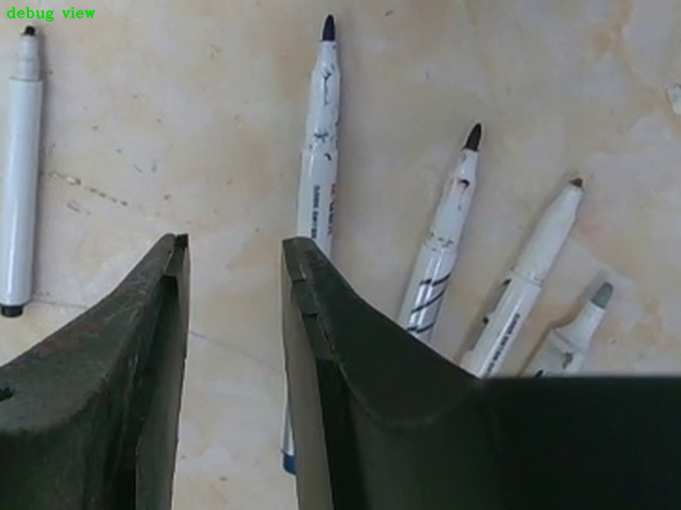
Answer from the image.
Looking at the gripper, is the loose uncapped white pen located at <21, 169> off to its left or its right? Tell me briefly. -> Going by the photo, left.
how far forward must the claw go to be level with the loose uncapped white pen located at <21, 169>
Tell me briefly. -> About 2.1 inches along the axis.
